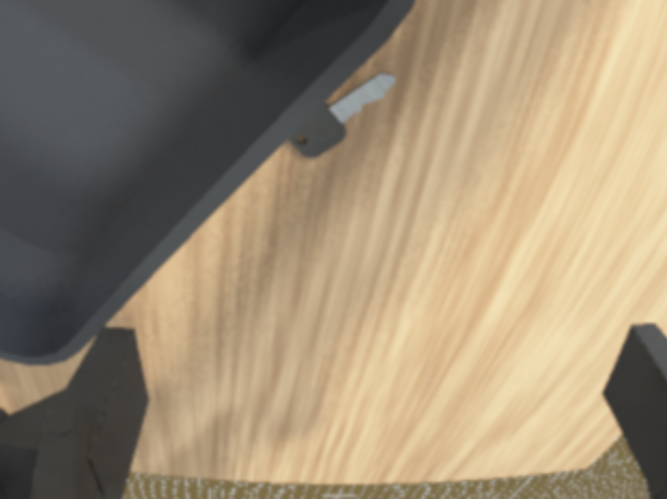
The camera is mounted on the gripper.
What's the spatial distance between the bin at (74, 20) and the key at (336, 115)? -> about 93 millimeters
Nearer to camera: the key at (336, 115), or the bin at (74, 20)? -> the bin
Is point (504, 304) more in the foreground than point (616, 93)? Yes or no? -> no
Farther one, point (171, 360) or point (201, 164)? -> point (171, 360)
how far away is point (235, 300) from the camera in this shot -> about 254 millimeters
Check: point (171, 218) nearer than 70 millimeters to camera? Yes or no? -> no
